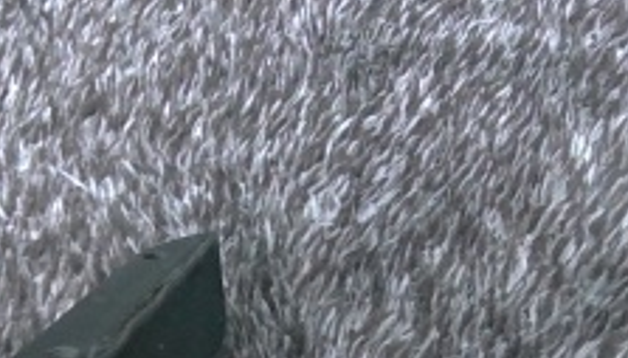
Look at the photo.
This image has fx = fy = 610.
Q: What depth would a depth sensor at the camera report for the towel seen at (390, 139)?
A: 12.3 cm.
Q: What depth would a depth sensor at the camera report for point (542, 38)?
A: 13.1 cm.
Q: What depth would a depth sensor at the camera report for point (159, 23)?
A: 14.8 cm.
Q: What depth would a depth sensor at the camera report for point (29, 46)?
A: 14.9 cm.
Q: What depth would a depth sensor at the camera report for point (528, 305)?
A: 10.3 cm.
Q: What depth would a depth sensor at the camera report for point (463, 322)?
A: 9.0 cm.
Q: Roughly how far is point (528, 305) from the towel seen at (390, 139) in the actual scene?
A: 4.3 cm.
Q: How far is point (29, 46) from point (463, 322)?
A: 11.4 cm.
